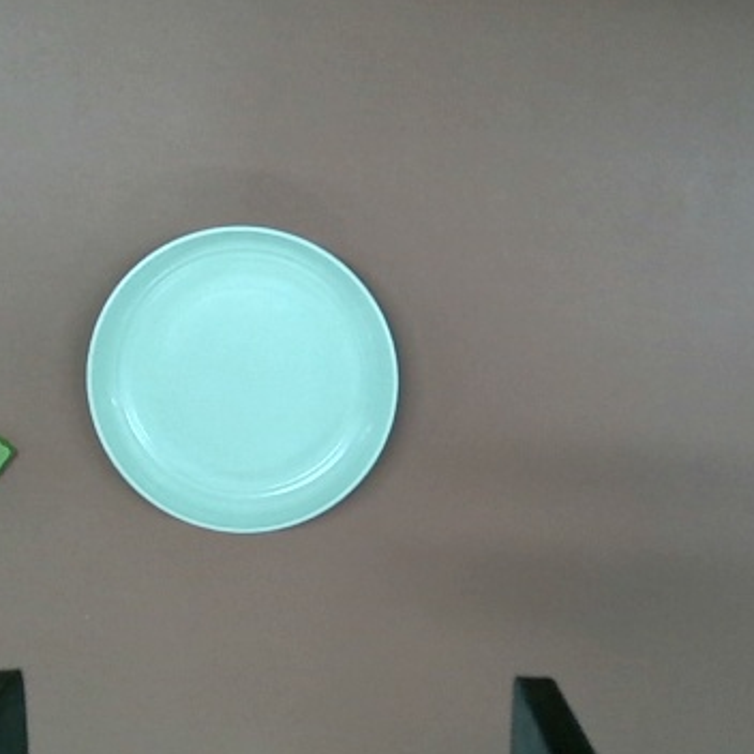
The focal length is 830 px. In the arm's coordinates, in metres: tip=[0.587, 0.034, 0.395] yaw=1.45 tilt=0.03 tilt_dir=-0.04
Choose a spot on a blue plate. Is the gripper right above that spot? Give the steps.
Blue plate: pixel (243, 356)
Where the gripper would land: (307, 397)
Error right in the picture: about -0.042 m
Error up in the picture: about 0.028 m
Picture right, in the arm's axes = (cos(yaw), sin(yaw)) = (cos(1.45), sin(1.45)) = (0.121, 0.993)
Picture up, in the arm's axes = (-sin(yaw), cos(yaw)) = (-0.993, 0.121)
Move = error right * picture right + error up * picture up = -0.042 * (0.121, 0.993) + 0.028 * (-0.993, 0.121) = (-0.033, -0.038) m
New position = tip + move = (0.587, 0.034) + (-0.033, -0.038) = (0.554, -0.004) m
Length of the move = sqrt((-0.033)^2 + (-0.038)^2) = 0.050 m
Lined up (within 0.02 m)? 0.050 >= 0.02, so no
